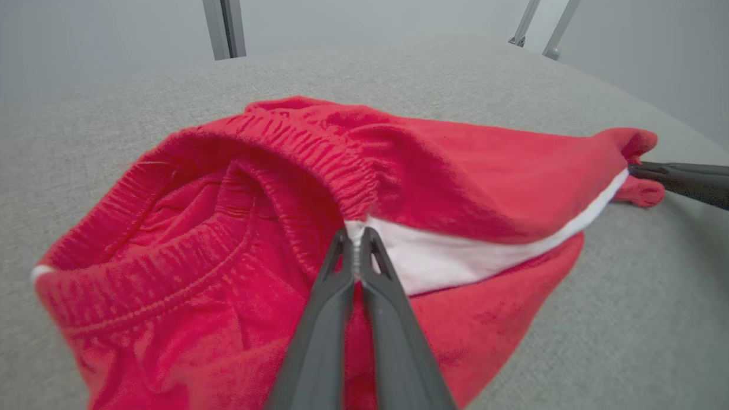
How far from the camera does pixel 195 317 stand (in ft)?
0.34

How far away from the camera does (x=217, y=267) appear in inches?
4.48

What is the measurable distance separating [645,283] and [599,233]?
0.03 metres

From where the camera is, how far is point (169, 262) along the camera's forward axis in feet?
0.34

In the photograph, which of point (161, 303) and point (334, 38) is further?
point (334, 38)

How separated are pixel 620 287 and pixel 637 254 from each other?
0.121 ft

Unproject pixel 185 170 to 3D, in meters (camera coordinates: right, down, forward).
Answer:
(-0.082, -0.016, 0.130)

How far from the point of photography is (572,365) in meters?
0.12

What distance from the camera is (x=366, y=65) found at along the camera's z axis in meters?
0.28

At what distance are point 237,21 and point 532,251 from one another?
48.3cm

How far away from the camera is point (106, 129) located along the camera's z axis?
0.551 feet

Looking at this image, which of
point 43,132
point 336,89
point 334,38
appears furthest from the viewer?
point 334,38

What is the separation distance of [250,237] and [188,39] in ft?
1.34

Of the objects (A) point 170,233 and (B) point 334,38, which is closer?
(A) point 170,233

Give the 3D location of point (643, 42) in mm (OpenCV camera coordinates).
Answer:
(670, -389, 645)

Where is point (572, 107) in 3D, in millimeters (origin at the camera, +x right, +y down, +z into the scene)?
(230, -108, 311)

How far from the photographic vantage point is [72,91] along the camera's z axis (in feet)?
0.62

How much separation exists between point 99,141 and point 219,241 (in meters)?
0.12

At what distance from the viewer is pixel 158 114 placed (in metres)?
0.18

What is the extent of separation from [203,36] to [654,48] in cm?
95.1

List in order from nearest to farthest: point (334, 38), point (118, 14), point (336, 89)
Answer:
point (336, 89) → point (118, 14) → point (334, 38)

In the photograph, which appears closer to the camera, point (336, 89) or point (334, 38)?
point (336, 89)

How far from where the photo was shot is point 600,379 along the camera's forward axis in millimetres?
120
